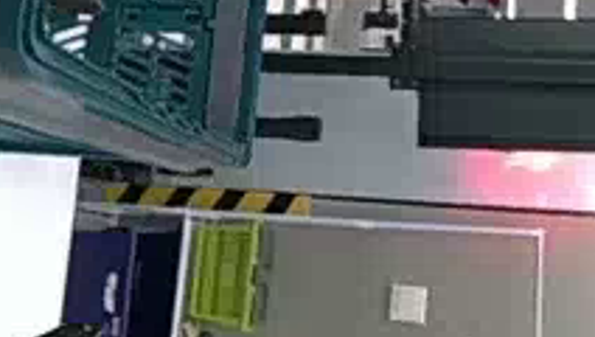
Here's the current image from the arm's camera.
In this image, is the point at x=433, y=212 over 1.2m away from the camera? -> yes
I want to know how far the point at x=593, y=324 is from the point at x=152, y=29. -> ~1.9m
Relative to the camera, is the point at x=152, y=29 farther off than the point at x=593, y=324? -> no
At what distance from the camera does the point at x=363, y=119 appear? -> ~2.2m
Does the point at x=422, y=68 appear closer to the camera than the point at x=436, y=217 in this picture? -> yes
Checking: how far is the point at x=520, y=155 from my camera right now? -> ~2.1m
